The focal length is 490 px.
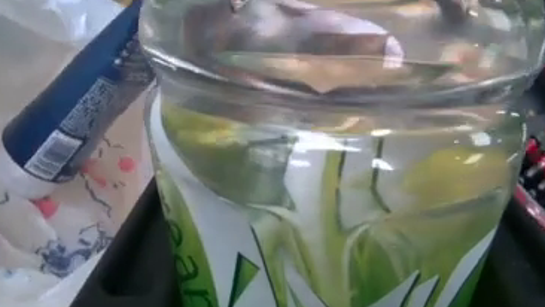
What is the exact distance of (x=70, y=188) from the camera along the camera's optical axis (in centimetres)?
39.4

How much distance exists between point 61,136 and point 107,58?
2.64 inches

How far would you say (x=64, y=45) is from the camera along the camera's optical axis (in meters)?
0.361

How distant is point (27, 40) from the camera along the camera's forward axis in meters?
0.356

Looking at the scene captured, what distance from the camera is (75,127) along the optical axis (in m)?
0.333

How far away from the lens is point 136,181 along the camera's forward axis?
426mm

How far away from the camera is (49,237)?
0.351 meters

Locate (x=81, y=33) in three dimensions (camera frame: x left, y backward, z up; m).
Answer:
(0.138, -0.359, 0.086)

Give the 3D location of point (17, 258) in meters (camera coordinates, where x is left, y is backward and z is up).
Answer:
(0.160, -0.309, -0.066)

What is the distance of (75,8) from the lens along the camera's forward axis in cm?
35.6

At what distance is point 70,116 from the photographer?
325 mm

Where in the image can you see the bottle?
(331,198)
